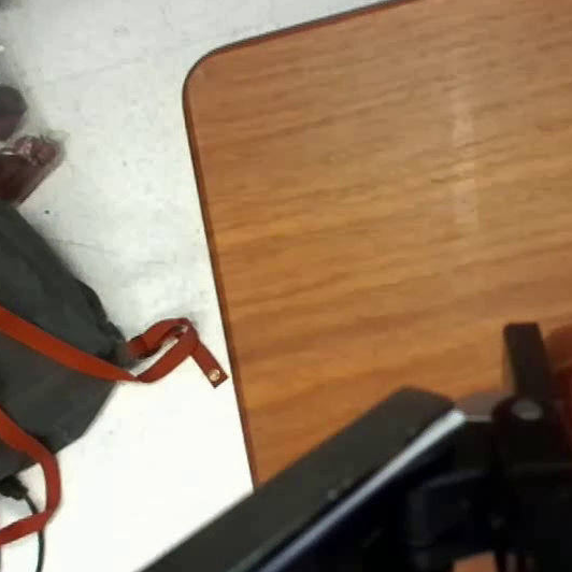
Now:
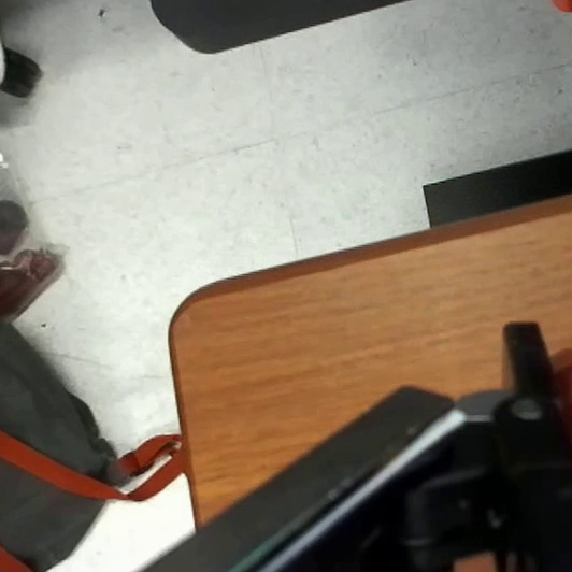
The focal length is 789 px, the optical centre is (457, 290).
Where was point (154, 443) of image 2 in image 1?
[161, 327]
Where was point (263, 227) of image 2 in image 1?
hidden
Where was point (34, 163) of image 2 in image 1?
[30, 48]
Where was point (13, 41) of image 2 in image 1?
out of view
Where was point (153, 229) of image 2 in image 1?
[153, 114]
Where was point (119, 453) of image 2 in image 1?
[127, 336]
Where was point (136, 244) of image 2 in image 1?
[136, 130]
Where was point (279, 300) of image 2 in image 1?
[289, 50]
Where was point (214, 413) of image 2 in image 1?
[228, 163]
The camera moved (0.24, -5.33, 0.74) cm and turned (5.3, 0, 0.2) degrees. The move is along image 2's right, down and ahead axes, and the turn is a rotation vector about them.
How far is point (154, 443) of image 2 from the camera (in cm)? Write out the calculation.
Match in image 1: (161, 327)
Lens distortion: small
With the camera's turn undone = (161, 327) rotated by (-5.3, 0, -0.2) degrees = (159, 402)
Parallax in y = 402 - 443 = -41 px
Pixels from centre = 402 - 290 = 112 px
Depth = (focal length · move down - pixels from centre · move ahead) / parallax = (789 · (-5.33) - 112 · 0.74) / (-41) = (-4205.37 - 82.88) / (-41) = -4288.25 / (-41) = 104.6 cm
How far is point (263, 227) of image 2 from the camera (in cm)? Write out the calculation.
Match in image 1: hidden, so can't triangulate
Depth ≈ 105.3 cm
